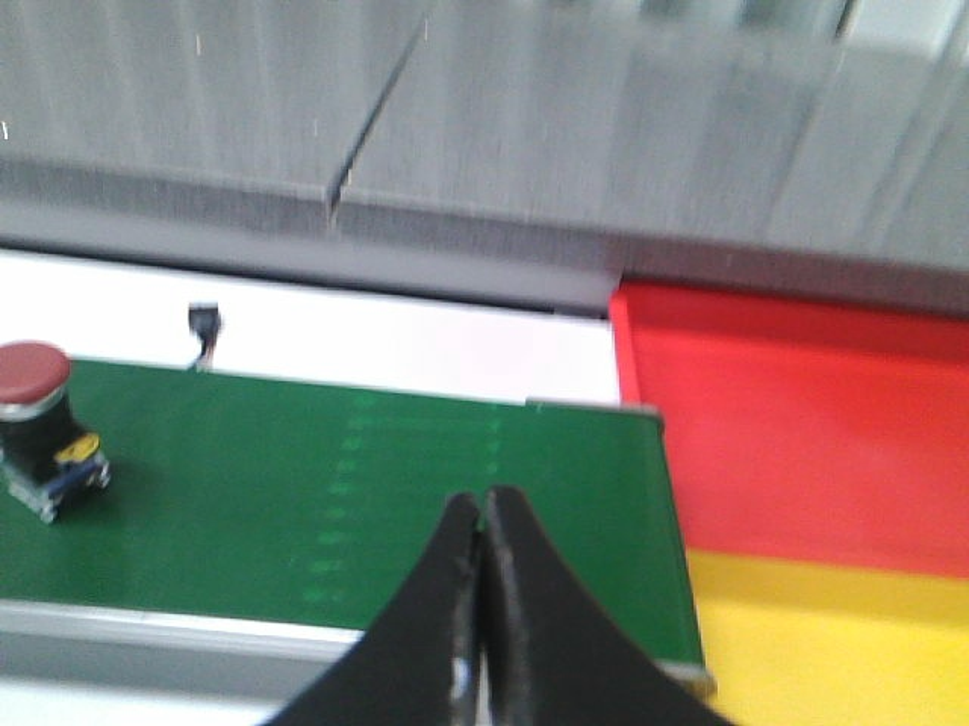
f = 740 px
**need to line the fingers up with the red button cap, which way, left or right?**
left

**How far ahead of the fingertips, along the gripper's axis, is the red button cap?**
0.178 m

